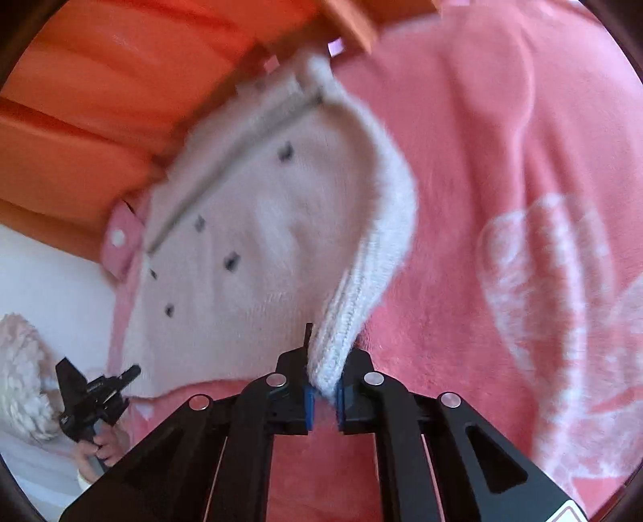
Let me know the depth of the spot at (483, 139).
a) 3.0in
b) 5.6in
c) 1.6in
b
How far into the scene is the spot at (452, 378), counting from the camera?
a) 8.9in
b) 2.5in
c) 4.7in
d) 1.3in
c
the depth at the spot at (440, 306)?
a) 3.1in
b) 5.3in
b
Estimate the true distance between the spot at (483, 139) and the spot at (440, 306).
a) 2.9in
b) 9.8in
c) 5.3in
c
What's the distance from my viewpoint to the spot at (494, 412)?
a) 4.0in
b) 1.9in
a
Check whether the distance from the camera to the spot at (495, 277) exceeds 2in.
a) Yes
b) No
a
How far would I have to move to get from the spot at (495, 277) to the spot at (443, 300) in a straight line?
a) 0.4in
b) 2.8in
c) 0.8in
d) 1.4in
d
